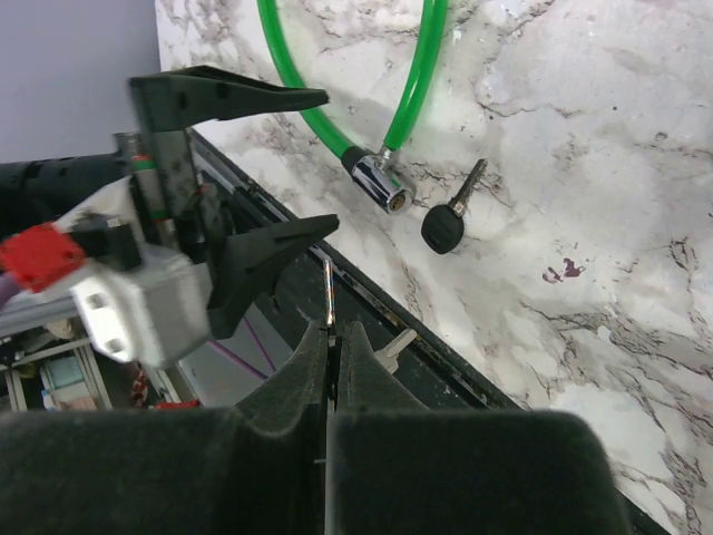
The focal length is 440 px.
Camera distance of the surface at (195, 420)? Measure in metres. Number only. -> 0.033
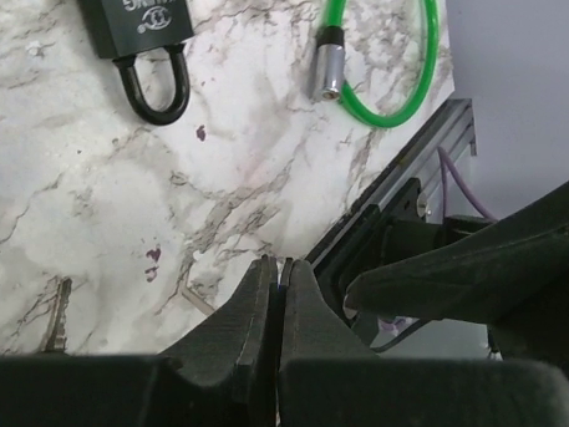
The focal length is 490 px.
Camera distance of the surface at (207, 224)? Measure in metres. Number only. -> 0.317
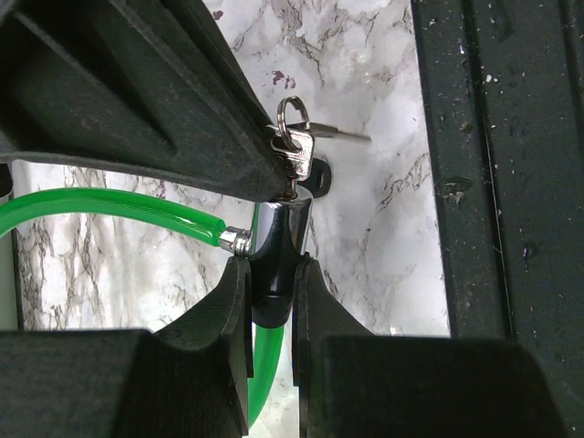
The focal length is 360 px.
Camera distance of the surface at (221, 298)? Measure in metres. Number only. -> 0.099
